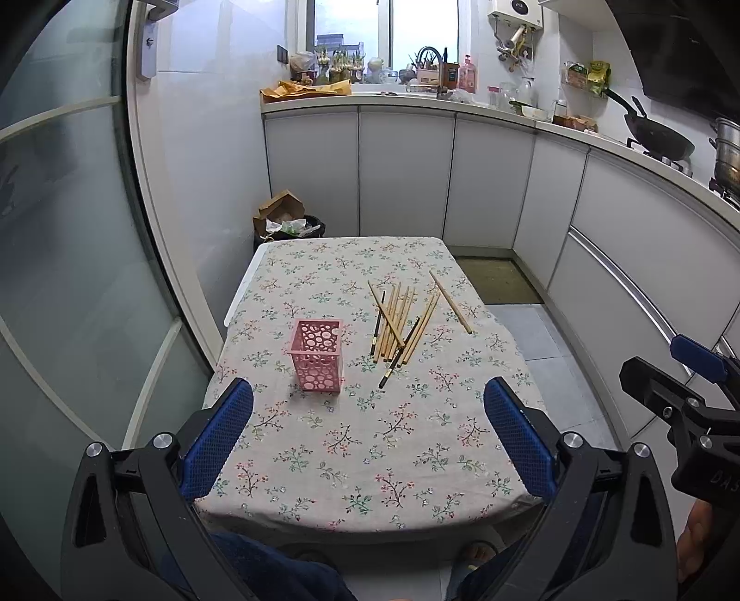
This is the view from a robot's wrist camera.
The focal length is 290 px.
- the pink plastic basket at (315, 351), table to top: 4 inches.
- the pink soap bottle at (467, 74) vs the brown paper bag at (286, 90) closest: The brown paper bag.
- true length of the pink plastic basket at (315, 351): 5 inches.
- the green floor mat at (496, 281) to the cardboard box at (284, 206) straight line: 40 inches.
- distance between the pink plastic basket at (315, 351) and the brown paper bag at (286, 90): 50 inches.
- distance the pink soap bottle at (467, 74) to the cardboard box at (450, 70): 5 inches.
